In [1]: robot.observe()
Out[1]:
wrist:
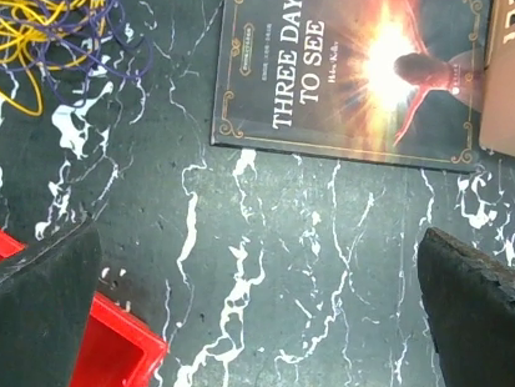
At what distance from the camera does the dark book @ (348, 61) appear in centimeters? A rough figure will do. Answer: 41 centimeters
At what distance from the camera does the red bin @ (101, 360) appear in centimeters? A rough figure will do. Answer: 37 centimeters
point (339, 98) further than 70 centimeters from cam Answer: no
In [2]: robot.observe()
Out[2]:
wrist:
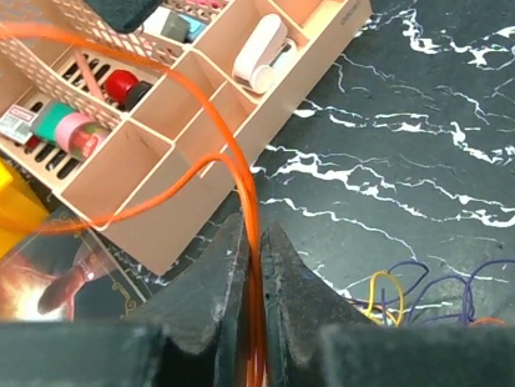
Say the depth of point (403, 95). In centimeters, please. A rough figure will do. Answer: 46 centimeters
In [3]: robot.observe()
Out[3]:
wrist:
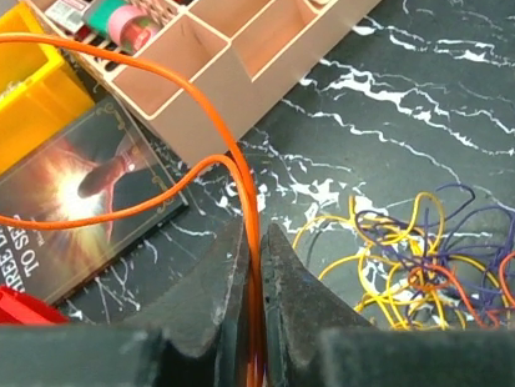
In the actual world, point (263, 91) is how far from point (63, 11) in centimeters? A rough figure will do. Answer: 29 centimeters
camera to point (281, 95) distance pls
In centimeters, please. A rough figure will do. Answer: 46 centimeters
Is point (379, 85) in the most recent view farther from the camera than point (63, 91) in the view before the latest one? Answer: no
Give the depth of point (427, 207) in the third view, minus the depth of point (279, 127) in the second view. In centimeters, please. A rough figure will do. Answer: -11 centimeters
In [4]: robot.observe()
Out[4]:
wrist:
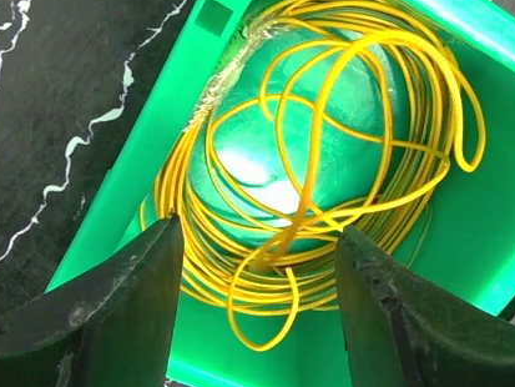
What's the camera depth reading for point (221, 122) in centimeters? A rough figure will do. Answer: 21 centimeters
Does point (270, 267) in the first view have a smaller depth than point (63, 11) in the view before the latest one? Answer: yes
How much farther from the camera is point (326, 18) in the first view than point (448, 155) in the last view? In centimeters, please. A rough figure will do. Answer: 21 centimeters
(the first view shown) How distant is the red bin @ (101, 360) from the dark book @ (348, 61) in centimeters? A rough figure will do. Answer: 28 centimeters
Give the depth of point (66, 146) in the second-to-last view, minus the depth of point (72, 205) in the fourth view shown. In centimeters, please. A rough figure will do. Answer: 27 centimeters
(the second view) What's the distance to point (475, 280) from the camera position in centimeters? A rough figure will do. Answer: 36 centimeters
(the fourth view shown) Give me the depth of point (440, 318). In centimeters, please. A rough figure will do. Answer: 8 centimeters
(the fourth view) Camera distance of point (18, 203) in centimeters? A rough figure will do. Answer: 22 centimeters
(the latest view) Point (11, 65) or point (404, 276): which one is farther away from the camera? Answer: point (11, 65)
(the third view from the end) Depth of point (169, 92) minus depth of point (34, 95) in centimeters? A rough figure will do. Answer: -18 centimeters
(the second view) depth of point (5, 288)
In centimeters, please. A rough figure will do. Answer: 49 centimeters
